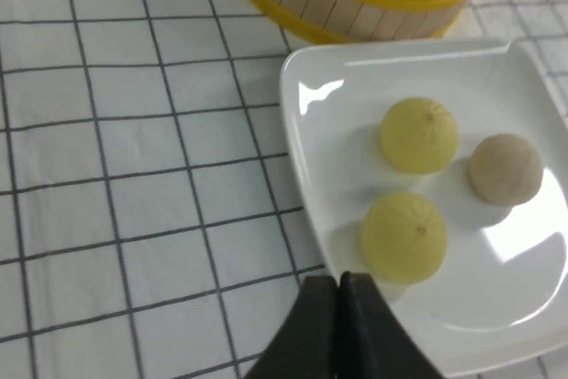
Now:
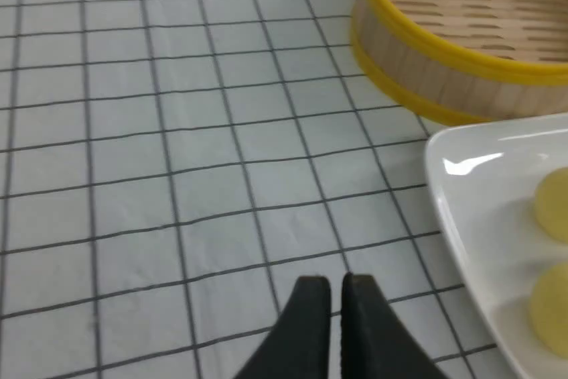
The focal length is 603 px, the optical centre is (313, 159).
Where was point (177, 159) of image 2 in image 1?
[10, 57]
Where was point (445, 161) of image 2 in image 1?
[300, 84]
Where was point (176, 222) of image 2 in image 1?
[6, 127]
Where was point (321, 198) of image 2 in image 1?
[171, 111]
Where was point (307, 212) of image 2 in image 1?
[154, 125]
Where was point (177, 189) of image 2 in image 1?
[8, 91]
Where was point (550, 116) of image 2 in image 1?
[409, 42]
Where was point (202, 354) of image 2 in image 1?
[30, 267]
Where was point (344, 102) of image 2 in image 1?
[205, 5]
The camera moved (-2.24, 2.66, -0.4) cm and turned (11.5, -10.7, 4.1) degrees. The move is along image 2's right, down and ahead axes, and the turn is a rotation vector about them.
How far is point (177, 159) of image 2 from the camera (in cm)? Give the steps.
Same point in image 1: (10, 57)
Lens distortion: small
Corrected for the turn = (10, 57) rotated by (-11.5, 10.7, -4.1) degrees = (141, 198)
Parallax in y = 198 - 159 = 39 px
Pixels from centre = 198 - 159 = 39 px
Depth = (focal length · move down - pixels from centre · move ahead) / parallax = (603 · 2.66 - 39 · (-0.4)) / 39 = (1603.98 - (-15.6)) / 39 = 1619.58 / 39 = 41.5 cm
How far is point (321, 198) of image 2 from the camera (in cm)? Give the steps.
Same point in image 1: (171, 111)
Lens distortion: small
Corrected for the turn = (171, 111) rotated by (-11.5, 10.7, -4.1) degrees = (287, 239)
Parallax in y = 239 - 198 = 41 px
Pixels from centre = 239 - 159 = 80 px
Depth = (focal length · move down - pixels from centre · move ahead) / parallax = (603 · 2.66 - 80 · (-0.4)) / 41 = (1603.98 - (-32)) / 41 = 1635.98 / 41 = 39.9 cm
